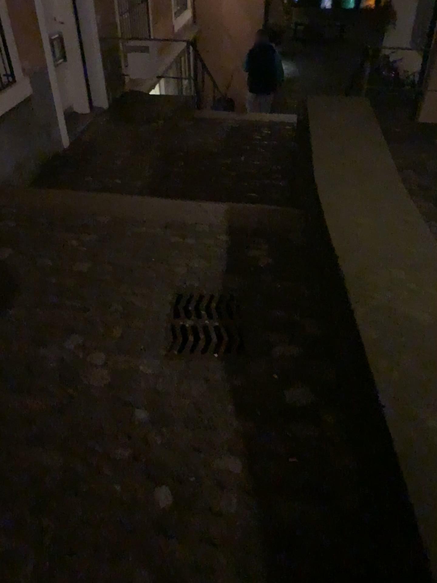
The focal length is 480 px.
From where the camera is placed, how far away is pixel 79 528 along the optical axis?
5.09 feet

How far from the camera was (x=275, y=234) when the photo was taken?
3000 mm

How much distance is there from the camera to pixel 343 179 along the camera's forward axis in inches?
108

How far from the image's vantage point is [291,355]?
7.13 feet

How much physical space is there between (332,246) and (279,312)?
414mm

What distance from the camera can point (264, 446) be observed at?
178 centimetres

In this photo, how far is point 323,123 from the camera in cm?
352

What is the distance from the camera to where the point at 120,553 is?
148cm

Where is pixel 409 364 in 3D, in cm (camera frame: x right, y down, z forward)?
(65, 27, 164)

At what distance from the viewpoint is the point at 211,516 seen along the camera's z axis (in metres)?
1.55

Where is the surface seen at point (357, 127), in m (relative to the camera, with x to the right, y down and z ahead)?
(0.97, -1.09, 3.35)

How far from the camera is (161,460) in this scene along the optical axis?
1739 millimetres

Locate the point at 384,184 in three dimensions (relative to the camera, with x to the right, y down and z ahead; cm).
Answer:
(93, -56, 269)

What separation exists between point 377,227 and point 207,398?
1.17 m
